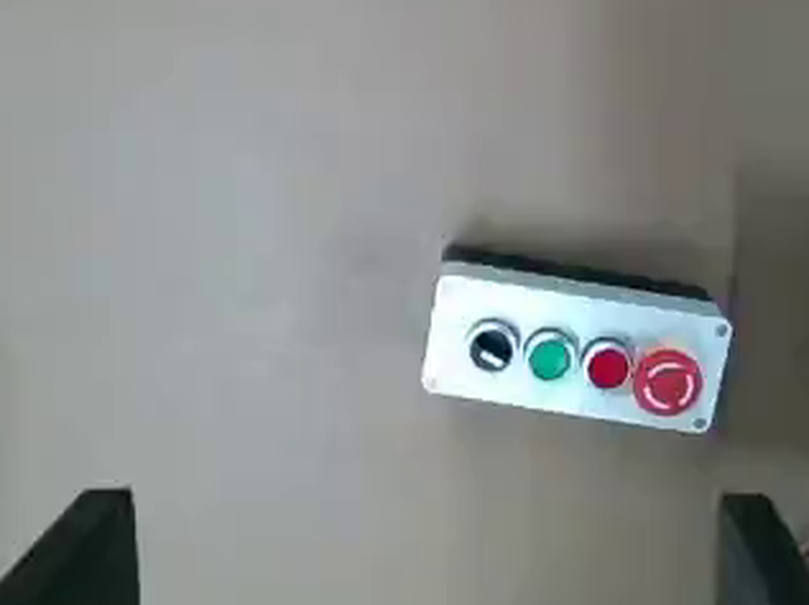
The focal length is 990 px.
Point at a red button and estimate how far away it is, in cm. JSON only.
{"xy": [667, 376], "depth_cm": 55.0}
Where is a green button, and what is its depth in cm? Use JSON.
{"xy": [547, 353], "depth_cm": 55.5}
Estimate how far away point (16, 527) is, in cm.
65.3
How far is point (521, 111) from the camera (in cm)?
60.7
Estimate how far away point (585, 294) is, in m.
0.565
